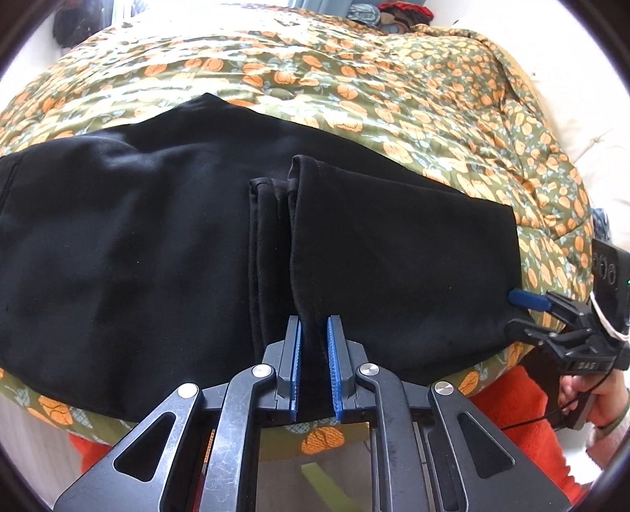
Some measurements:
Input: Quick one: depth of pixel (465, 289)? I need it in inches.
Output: The camera is 6.8 inches from pixel (465, 289).
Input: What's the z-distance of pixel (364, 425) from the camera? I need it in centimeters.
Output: Approximately 12.4 centimeters.
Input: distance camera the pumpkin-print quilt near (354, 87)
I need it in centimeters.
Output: Somewhere near 33.4 centimeters.
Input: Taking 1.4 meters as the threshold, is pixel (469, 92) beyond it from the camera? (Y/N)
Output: N
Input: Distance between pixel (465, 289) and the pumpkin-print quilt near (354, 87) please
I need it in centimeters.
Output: roughly 36.3 centimeters
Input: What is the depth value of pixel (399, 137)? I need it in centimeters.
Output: That's 27.8 centimeters.
